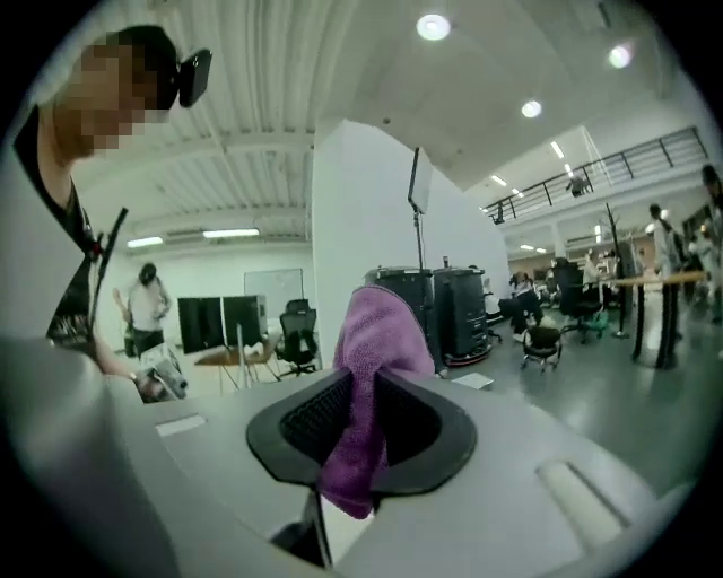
**Question:** Compared with the point at (249, 291), is the purple cloth seen at (384, 329) farther from the camera? True or false?
**Answer:** False

**Question:** Compared with the point at (290, 200), is the point at (319, 192) farther from the camera? True or false?
**Answer:** False

**Question:** Compared with the point at (329, 150), is the point at (467, 272) farther from the camera? True or false?
**Answer:** True

**Question:** what is distance of the point at (235, 167) to the camera
Use a full sentence.
**Answer:** Measured from the camera, the point at (235, 167) is 1.71 m away.

**Question:** Give me the range from the camera to the point at (489, 298). Use a full sentence.
**Answer:** In this image, the depth of the point at (489, 298) is roughly 1.96 m.

**Question:** Work out how far the point at (235, 167) is from the purple cloth seen at (384, 329). Use a full sentence.
**Answer:** The real-world distance between the point at (235, 167) and the purple cloth seen at (384, 329) is approximately 2.84 m.

